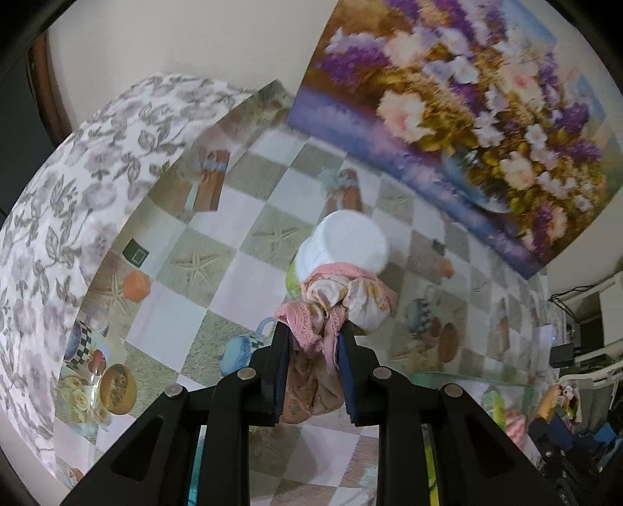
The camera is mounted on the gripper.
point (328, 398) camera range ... 111 millimeters
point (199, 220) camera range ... 229 millimeters
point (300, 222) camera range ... 264 millimeters
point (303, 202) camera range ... 274 millimeters
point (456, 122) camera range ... 239 millimeters
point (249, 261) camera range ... 232 millimeters
